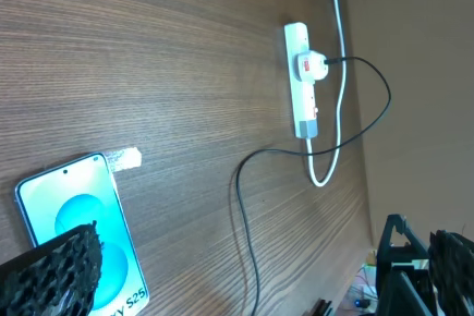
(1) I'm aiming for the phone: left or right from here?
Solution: Left
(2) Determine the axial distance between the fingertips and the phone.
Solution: 13.9 cm
